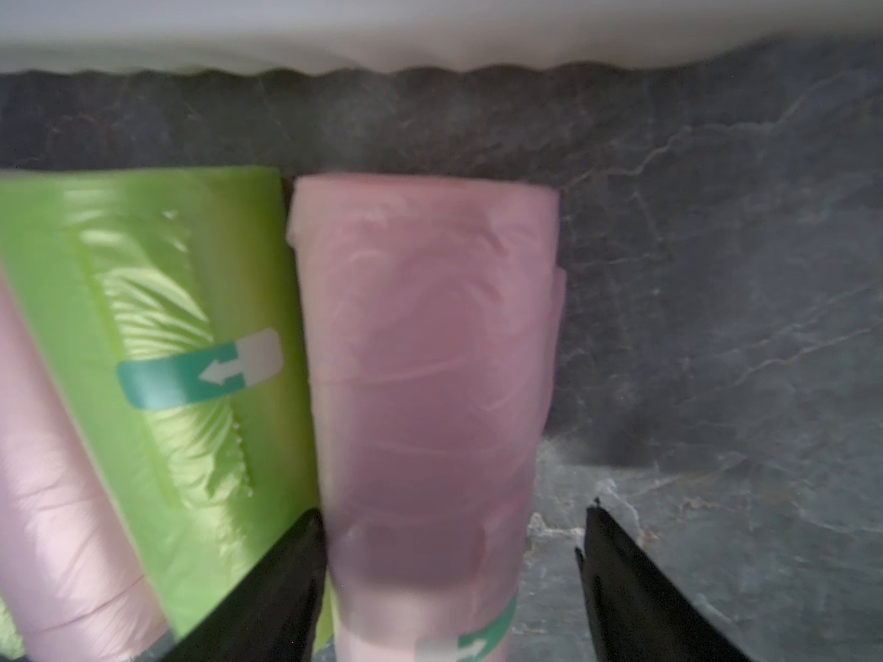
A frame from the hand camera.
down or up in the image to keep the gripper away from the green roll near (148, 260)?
down
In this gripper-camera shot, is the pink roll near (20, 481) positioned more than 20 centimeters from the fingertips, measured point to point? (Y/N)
N
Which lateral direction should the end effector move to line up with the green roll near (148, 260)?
left
